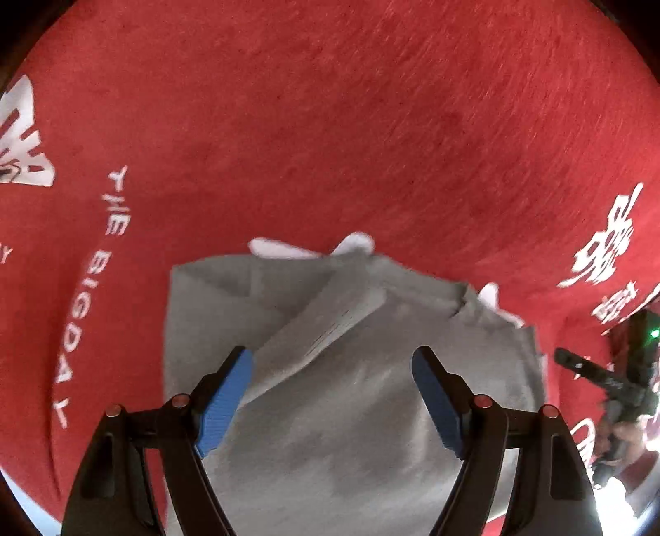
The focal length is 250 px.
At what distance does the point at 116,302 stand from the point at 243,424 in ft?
0.527

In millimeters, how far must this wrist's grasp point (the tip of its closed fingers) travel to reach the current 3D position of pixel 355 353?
68

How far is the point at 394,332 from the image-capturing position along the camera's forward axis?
217 millimetres

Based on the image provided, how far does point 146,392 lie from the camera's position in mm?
148

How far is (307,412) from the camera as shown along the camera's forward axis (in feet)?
0.505

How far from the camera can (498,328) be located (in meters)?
0.264

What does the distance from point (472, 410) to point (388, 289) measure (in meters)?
0.176

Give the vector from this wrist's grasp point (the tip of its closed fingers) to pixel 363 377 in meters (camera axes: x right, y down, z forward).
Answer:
(0.024, 0.037, 0.047)

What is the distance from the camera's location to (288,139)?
14.1 centimetres

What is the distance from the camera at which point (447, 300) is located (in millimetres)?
261

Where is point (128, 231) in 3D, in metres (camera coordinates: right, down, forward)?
(-0.212, -0.052, 0.199)

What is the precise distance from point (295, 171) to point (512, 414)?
0.184 m

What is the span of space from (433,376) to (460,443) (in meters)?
0.031

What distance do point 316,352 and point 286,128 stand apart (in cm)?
15.2

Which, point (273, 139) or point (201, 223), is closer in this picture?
point (273, 139)

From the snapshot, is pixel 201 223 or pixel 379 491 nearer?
pixel 379 491

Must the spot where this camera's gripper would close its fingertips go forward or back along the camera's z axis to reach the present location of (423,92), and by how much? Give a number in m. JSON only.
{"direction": "back", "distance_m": 0.027}

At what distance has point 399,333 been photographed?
21.7 cm

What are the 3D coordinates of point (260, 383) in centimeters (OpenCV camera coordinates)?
(-4.9, 7.0, 15.9)

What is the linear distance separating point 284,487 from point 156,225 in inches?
10.05

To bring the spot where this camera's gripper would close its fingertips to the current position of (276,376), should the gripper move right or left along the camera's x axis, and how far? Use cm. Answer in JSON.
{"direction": "left", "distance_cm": 3.8}

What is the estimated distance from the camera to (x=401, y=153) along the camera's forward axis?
0.145m

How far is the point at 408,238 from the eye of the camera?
0.220 meters

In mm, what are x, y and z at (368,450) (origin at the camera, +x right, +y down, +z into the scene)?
(27, 123, 154)
